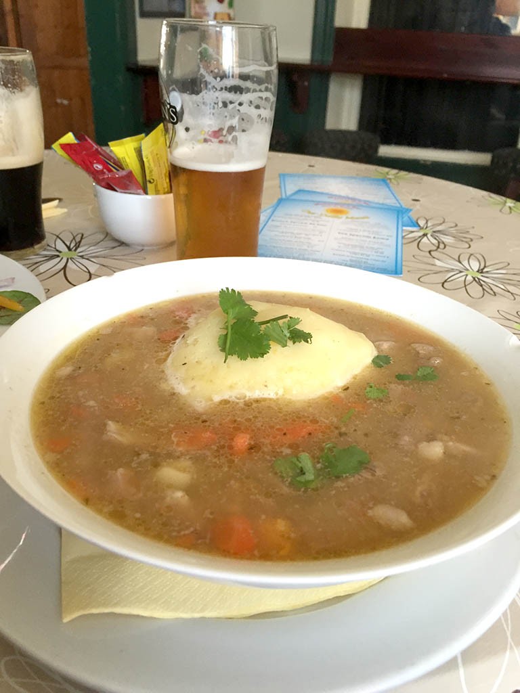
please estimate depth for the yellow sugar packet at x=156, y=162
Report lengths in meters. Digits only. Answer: 0.693
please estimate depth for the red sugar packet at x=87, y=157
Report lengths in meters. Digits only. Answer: 0.684
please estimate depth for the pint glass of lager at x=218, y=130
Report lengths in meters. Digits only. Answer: 0.632
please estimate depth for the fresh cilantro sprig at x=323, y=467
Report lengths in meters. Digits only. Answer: 0.444
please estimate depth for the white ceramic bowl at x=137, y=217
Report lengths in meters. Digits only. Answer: 0.684
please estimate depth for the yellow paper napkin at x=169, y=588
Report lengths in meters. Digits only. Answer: 0.411
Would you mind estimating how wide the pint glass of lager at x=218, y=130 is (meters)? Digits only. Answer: 0.072
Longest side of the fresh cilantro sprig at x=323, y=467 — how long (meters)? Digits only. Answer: 0.047
